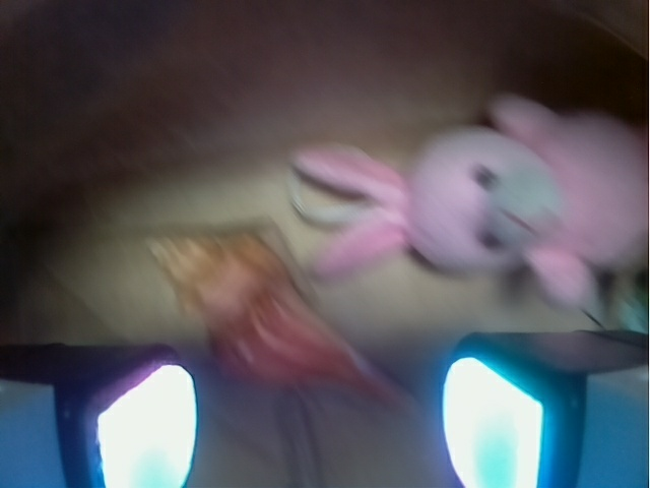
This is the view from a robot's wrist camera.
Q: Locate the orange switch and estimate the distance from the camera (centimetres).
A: no orange switch in this image
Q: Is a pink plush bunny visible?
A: yes
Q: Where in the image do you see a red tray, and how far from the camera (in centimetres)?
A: not in this picture
